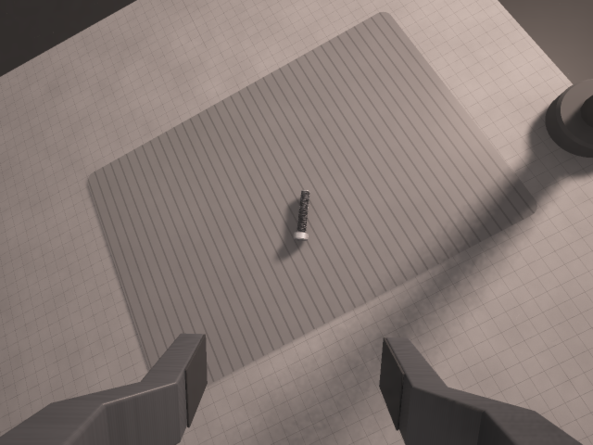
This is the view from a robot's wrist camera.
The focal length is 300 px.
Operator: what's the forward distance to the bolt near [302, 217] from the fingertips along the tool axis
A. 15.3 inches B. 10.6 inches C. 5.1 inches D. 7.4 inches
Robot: B.
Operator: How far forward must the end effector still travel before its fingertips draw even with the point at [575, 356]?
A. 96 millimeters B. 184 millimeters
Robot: B.
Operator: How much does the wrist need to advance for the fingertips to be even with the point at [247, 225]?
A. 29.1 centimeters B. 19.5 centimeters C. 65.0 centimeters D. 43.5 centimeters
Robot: A.
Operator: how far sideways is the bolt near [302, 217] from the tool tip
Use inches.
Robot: 0.4 inches right.
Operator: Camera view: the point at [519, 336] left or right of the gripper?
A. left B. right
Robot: B.
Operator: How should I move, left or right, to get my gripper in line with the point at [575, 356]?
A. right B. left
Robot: A.
